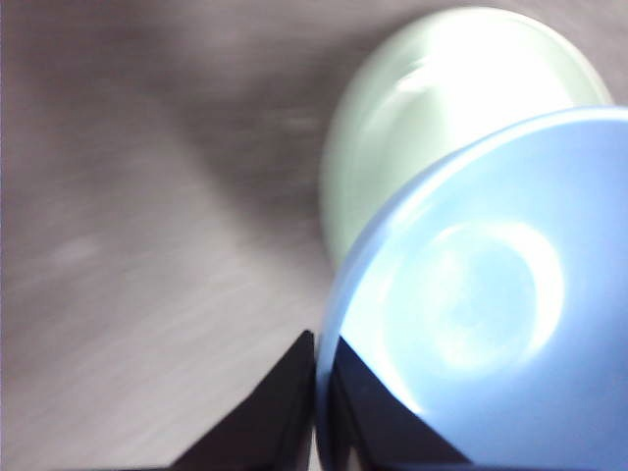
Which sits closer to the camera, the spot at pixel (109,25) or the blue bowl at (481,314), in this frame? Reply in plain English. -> Checking the spot at pixel (109,25) against the blue bowl at (481,314), the one with less depth is the blue bowl at (481,314).
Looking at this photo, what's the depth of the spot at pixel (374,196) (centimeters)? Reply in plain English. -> In camera coordinates, the spot at pixel (374,196) has a depth of 24.8 cm.
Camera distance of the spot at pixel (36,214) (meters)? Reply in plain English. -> In camera coordinates, the spot at pixel (36,214) has a depth of 0.206 m.
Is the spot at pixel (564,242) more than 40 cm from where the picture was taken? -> no
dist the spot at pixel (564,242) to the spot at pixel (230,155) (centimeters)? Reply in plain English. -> The vector from the spot at pixel (564,242) to the spot at pixel (230,155) has a length of 15.8 cm.
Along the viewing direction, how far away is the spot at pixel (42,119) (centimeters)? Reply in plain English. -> In this image, the depth of the spot at pixel (42,119) is roughly 20.5 cm.
